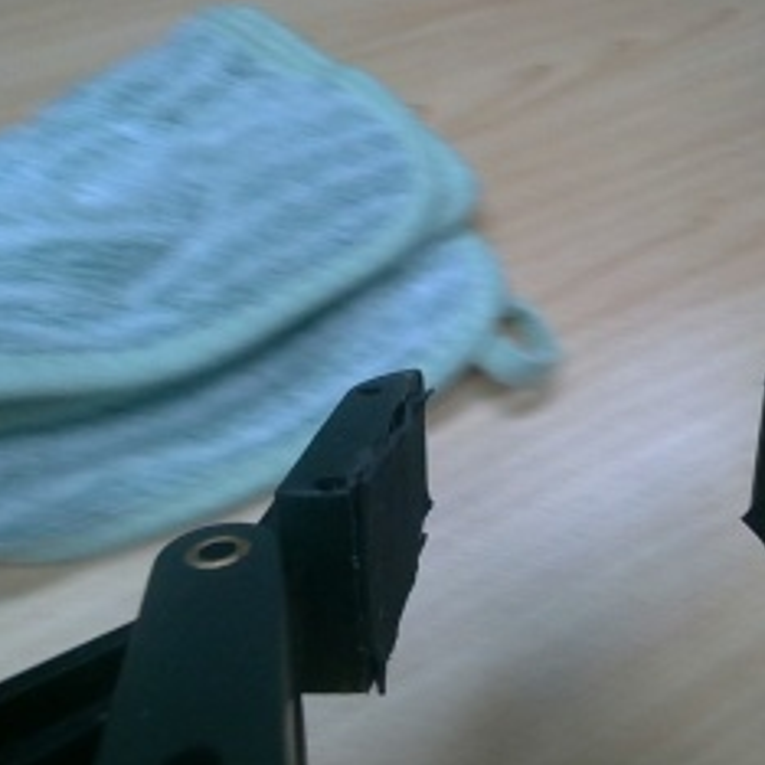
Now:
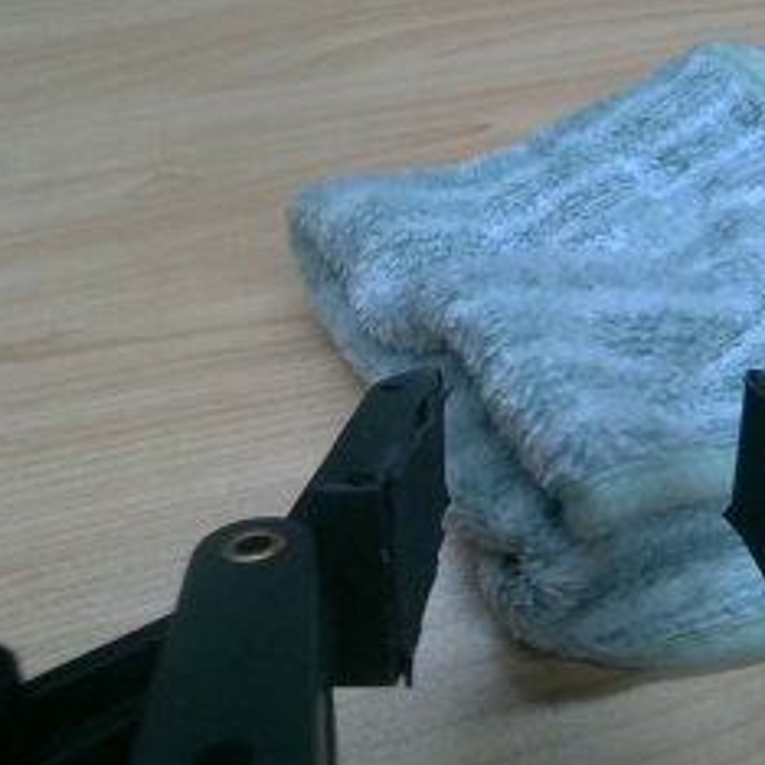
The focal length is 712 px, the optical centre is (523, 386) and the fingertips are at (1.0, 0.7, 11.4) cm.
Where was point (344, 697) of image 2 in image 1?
out of view
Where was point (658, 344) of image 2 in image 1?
[53, 272]
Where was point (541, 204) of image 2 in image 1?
[22, 173]
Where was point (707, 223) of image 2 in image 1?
[160, 165]
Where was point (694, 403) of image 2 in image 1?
[104, 319]
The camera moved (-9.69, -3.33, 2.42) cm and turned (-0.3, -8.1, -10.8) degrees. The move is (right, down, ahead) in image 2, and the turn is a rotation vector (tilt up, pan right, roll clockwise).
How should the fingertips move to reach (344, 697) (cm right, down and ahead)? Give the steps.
Same point in image 1: out of view, so can't triangulate
Depth ~ 12.9 cm
Right of the camera = (x - centre x) * depth / focal length = (344 - 523) * 12.9 / 712 = -3.2 cm
Down from the camera = (y - centre y) * depth / focal length = (697 - 386) * 12.9 / 712 = 5.6 cm
Offset = (right, down, depth) - fingertips = (-3.2, 5.6, 12.9) - (1.0, 0.7, 11.4) = (-4.2, 4.9, 1.5) cm
Is that point where the fingertips would close? no
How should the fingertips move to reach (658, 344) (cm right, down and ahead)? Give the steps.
Same point in image 1: (53, 272)
Lens distortion: small
Without the rotation = (53, 272) rotated by (0.3, 8.1, 10.8) degrees = (212, 206)
Parallax in x = 212 - 658 = -446 px
Pixels from centre = 212 - 523 = -311 px
Depth = (focal length * move right - pixels from centre * move ahead) / parallax = (712 * (-9.69) - (-311) * 2.42) / (-446) = (-6899.28 - (-752.62)) / (-446) = -6146.66 / (-446) = 13.8 cm
Right of the camera = (x - centre x) * depth / focal length = (658 - 523) * 13.8 / 712 = 2.6 cm
Down from the camera = (y - centre y) * depth / focal length = (344 - 386) * 13.8 / 712 = -0.8 cm
Offset = (right, down, depth) - fingertips = (2.6, -0.8, 13.8) - (1.0, 0.7, 11.4) = (1.6, -1.5, 2.4) cm
Is that point where the fingertips would close? no
